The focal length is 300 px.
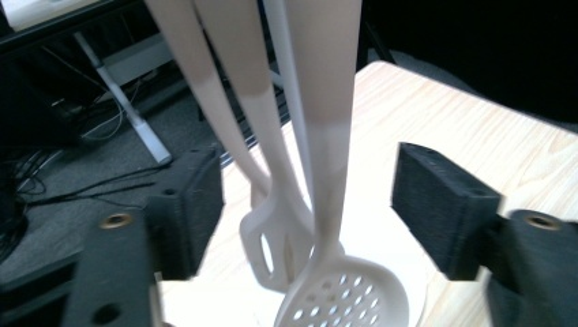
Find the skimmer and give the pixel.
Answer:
(334, 205)

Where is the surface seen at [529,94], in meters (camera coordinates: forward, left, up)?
(1.074, -0.883, 0.254)

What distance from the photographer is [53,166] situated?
1520mm

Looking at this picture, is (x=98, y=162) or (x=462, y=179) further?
(x=98, y=162)

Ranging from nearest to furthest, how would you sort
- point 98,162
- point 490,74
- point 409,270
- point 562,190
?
point 409,270 < point 562,190 < point 490,74 < point 98,162

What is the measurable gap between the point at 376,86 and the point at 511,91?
2.848 feet

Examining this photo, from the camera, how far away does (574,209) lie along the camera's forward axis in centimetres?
37.1

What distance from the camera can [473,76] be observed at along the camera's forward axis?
1.201m

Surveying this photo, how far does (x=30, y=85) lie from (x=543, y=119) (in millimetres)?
1949

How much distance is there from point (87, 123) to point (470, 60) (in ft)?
6.513

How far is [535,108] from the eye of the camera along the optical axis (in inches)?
42.74

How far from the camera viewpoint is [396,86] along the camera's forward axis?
0.574 m

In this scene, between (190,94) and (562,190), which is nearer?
(562,190)

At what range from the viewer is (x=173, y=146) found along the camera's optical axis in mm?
1485

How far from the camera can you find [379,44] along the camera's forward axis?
1386 mm

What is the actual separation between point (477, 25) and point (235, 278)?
1.236 meters

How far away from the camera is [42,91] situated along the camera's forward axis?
5.449ft

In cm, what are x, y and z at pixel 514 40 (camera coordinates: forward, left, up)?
(102.0, -78.6, 43.0)

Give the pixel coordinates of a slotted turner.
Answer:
[273,239]
